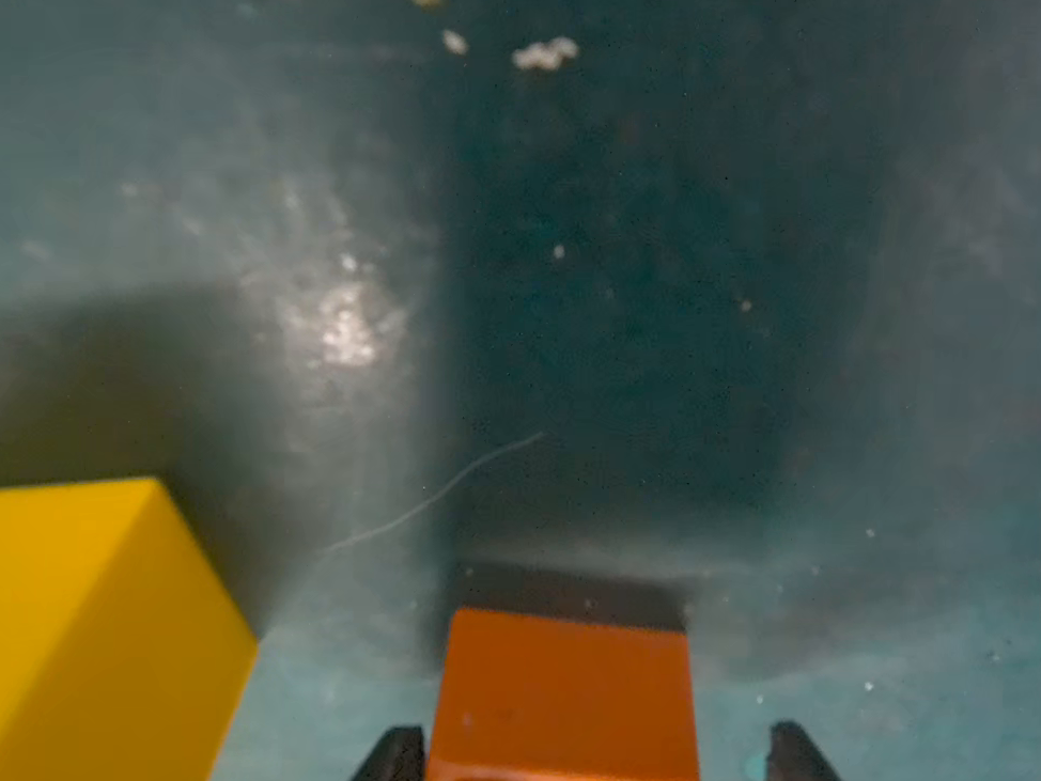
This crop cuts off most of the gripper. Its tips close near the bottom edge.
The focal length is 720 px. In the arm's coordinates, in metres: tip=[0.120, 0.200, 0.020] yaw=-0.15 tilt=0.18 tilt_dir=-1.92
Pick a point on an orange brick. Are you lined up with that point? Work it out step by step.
Orange brick: pixel (559, 731)
Spot straight below the gripper: (573, 776)
Gap right in the picture ≈ -0.001 m
Gap up in the picture ≈ 0.018 m
Picture right, in the arm's axes = (cos(yaw), sin(yaw)) = (cos(-0.15), sin(-0.15)) = (0.989, -0.149)
Picture up, in the arm's axes = (-sin(yaw), cos(yaw)) = (0.149, 0.989)
Move = gap right × picture right + gap up × picture up = -0.001 × (0.989, -0.149) + 0.018 × (0.149, 0.989) = (0.002, 0.018) m
New position = tip + move = (0.120, 0.200) + (0.002, 0.018) = (0.122, 0.218) m
Length of the move = √(0.002² + 0.018²) = 0.018 m
Lined up (within 0.02 m)? 0.018 < 0.02, so yes
